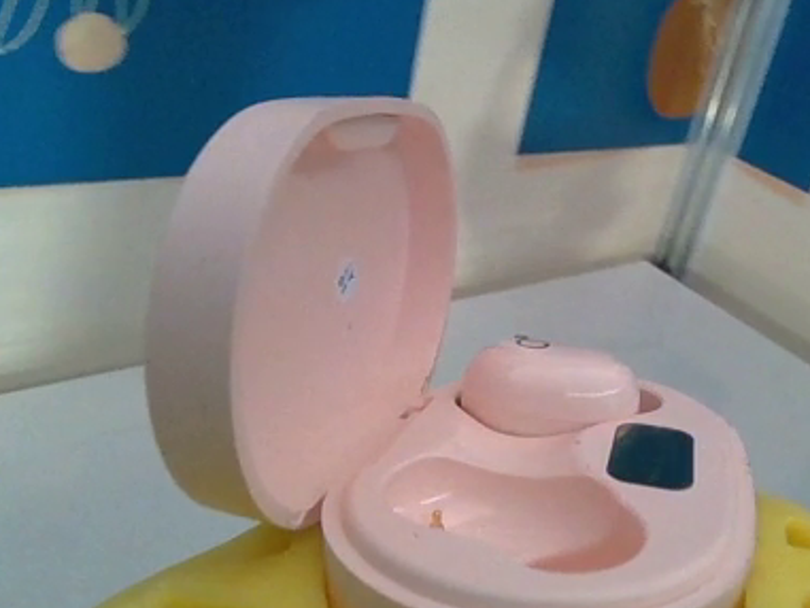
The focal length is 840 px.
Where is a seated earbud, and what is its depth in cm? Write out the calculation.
Position in the image: (526, 387)
Edge pixels: (465, 375), (636, 409)
Size in the image = sqrt((636 - 465)^2 + (409 - 375)^2) = 174 px
True size ≈ 2.0 cm
Depth = focal length * true size / size in the image = 840 * 2.0 / 174 = 9.7 cm
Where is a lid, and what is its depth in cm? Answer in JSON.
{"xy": [305, 266], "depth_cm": 8.2}
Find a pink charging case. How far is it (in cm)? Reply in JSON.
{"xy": [536, 585], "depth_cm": 6.2}
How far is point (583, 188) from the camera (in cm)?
83.5
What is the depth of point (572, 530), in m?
0.07
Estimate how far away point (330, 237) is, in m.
0.09
